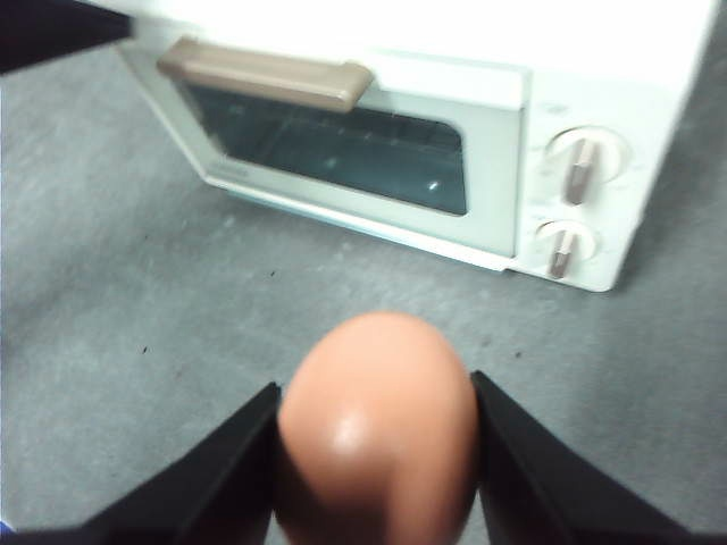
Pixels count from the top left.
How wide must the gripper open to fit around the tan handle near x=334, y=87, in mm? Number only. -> 24
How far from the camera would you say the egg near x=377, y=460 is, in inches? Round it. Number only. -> 3
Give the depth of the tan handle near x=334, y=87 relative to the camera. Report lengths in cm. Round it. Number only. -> 26
